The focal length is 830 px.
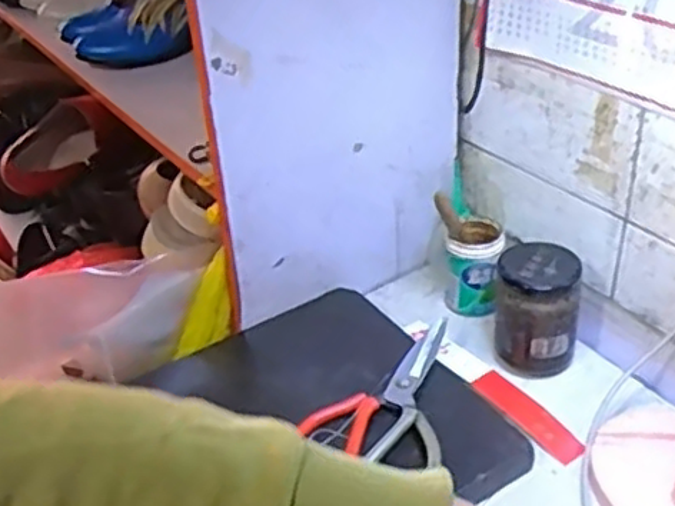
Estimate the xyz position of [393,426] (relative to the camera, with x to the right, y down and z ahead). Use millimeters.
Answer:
(43, 132, 635)

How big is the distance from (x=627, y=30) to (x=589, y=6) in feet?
0.125

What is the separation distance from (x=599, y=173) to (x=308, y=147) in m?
0.243

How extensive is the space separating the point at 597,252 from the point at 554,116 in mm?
122

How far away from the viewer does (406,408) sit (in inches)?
25.34

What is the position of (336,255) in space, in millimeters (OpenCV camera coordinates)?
(-1, 2, 801)

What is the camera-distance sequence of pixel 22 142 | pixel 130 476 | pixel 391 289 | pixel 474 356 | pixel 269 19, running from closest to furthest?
pixel 130 476 < pixel 269 19 < pixel 474 356 < pixel 391 289 < pixel 22 142

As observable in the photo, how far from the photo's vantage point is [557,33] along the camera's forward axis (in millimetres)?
672

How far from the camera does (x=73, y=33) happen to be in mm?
990

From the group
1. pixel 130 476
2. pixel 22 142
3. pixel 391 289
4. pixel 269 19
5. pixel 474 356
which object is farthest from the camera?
pixel 22 142

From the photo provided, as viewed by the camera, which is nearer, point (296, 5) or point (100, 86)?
point (296, 5)

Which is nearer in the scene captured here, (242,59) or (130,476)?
(130,476)

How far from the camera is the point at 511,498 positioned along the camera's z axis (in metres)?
0.629

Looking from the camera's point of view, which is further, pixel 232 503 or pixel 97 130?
pixel 97 130

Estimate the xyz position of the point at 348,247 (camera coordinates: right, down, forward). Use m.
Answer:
(0.010, -0.005, 0.804)

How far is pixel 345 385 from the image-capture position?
705mm

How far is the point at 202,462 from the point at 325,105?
510mm

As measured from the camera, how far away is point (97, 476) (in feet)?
0.740

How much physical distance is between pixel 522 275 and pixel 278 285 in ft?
0.739

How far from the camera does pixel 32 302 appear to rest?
663 millimetres

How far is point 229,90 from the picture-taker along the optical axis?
0.648 meters

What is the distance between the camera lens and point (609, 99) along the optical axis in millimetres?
656

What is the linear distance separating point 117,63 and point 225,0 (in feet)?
1.391
